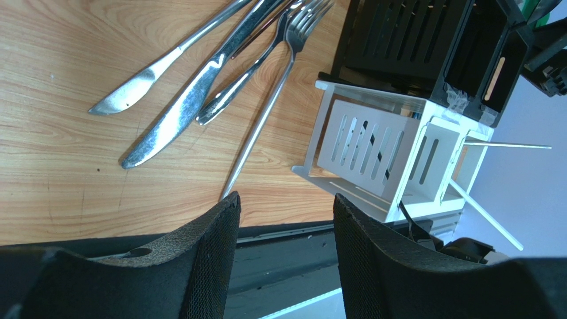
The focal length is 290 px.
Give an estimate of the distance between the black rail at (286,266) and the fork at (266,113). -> 8.7 inches
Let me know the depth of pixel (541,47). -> 14.9 inches
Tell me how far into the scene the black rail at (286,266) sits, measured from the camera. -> 15.5 inches
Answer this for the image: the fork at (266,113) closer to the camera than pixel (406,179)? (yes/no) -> No
